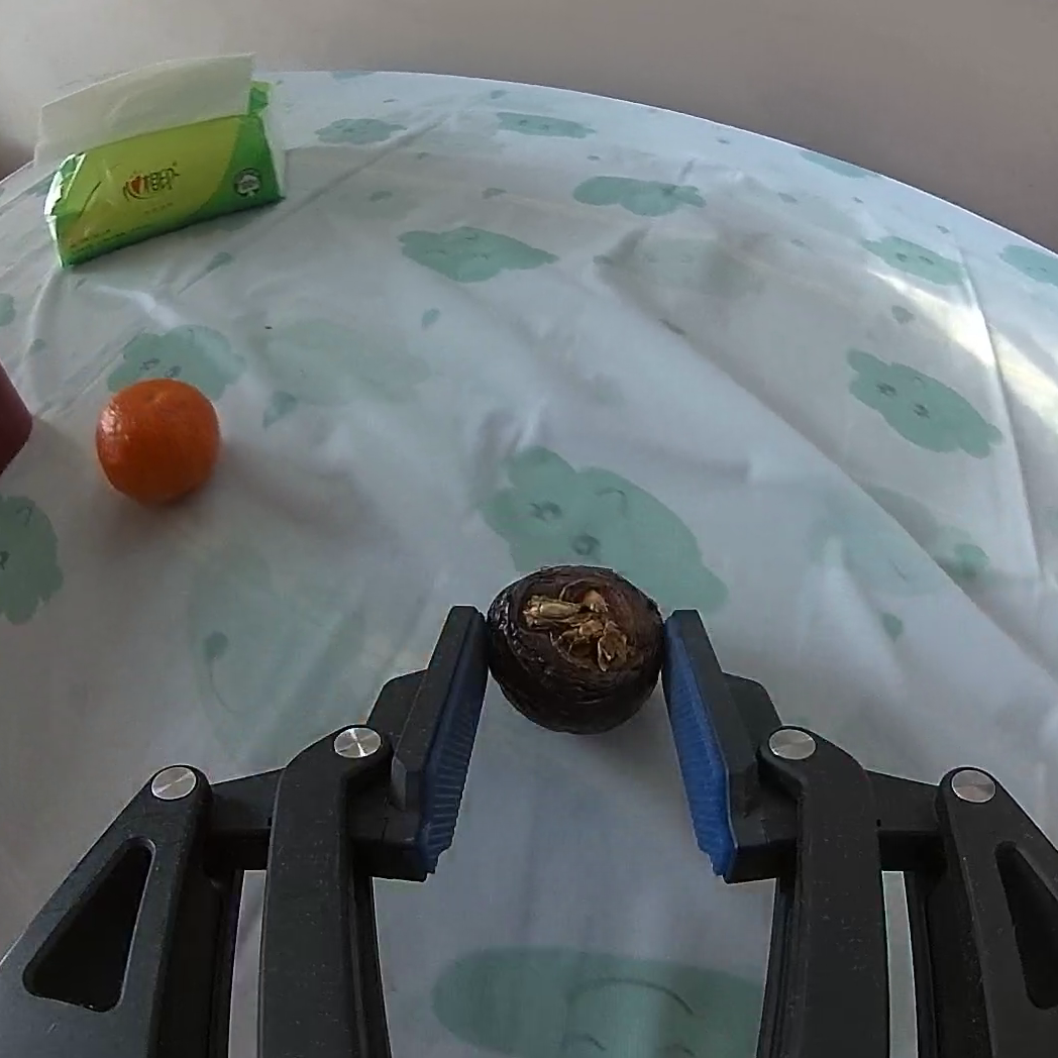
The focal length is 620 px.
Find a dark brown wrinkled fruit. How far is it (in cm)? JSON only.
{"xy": [576, 643], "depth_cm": 10.8}
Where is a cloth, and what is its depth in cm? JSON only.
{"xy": [947, 493], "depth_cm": 17.4}
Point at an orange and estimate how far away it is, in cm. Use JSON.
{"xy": [155, 429], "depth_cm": 13.8}
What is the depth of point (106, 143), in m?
0.217
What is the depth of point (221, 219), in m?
0.268
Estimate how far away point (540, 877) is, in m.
0.103
